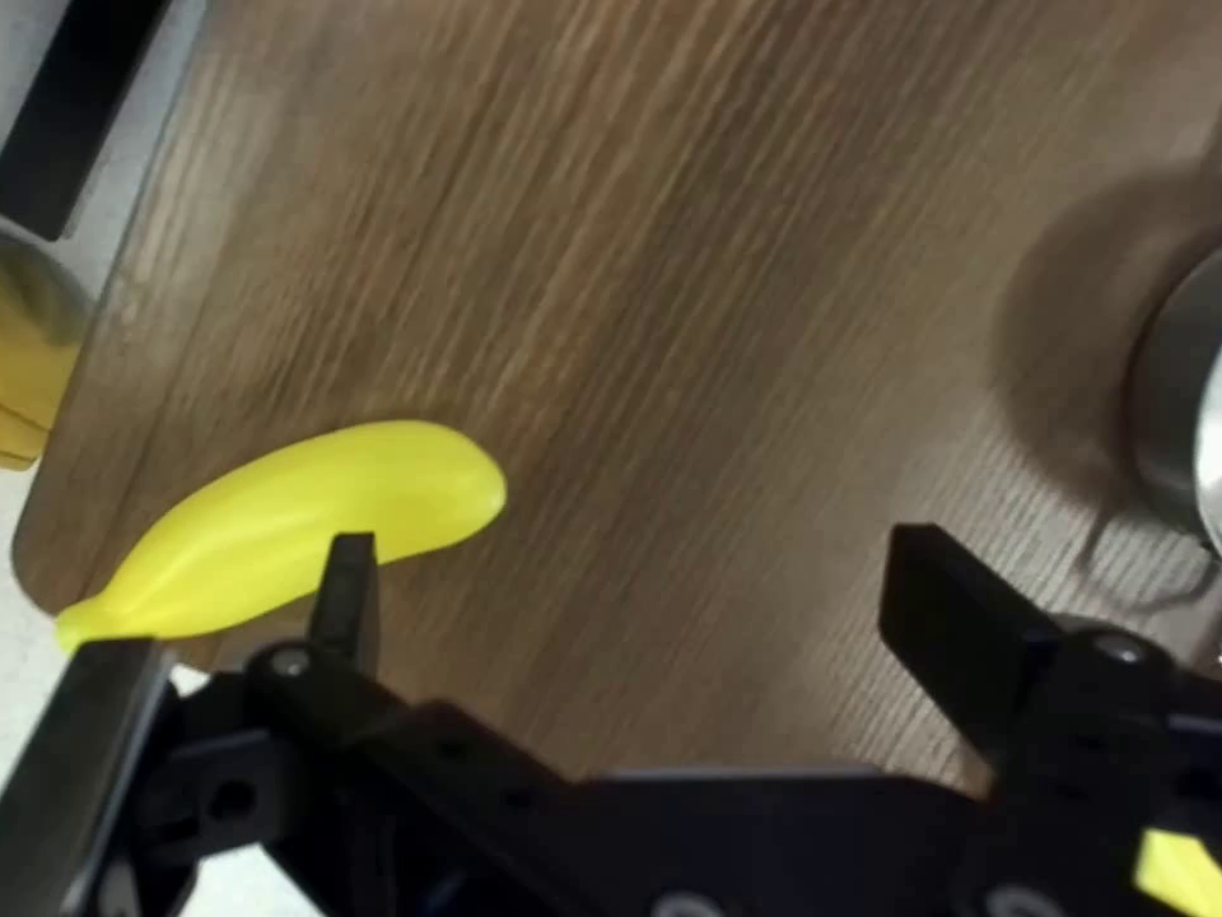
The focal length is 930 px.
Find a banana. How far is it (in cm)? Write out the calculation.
Location: (395, 479)
Endpoints: (71, 606), (484, 453)
Span in pixels = √((484 − 71)² + (606 − 453)²) = 440 px
True span ≈ 9.3 cm
Depth = focal length × true span ÷ span in pixels = 930 × 9.3 ÷ 440 = 19.7 cm
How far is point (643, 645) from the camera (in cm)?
23.9
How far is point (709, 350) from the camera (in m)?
0.22
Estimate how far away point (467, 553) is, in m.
0.23
